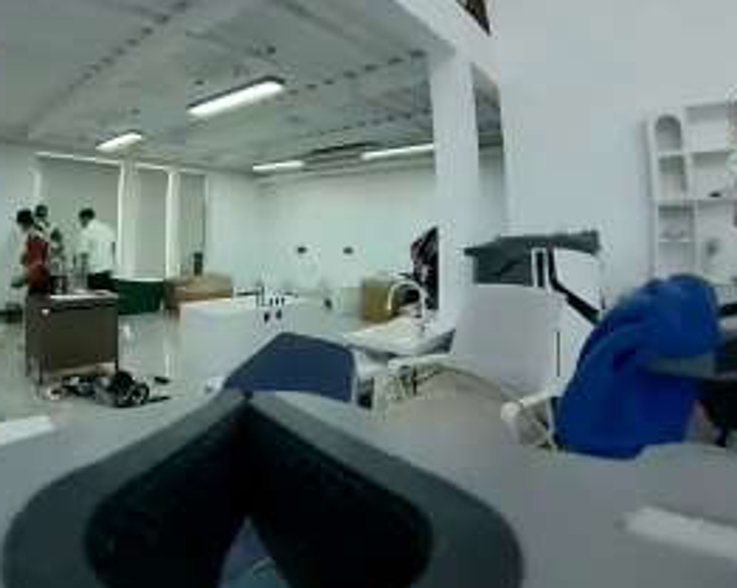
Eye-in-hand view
Seen from the camera, the spot at 623,178 lies further off than the spot at 127,77 by about 0.4 m.
Ranking the spot at 178,167 and the spot at 535,142 by depth, the farther comes out as the spot at 178,167.
Looking at the spot at 457,339 and the spot at 451,119, what sits nearer the lens is the spot at 457,339.
The 3D distance between the spot at 535,142 and the spot at 383,209 comes to 2.8 m.
Along the camera's viewing axis, the spot at 383,209 is 5.9 m out.
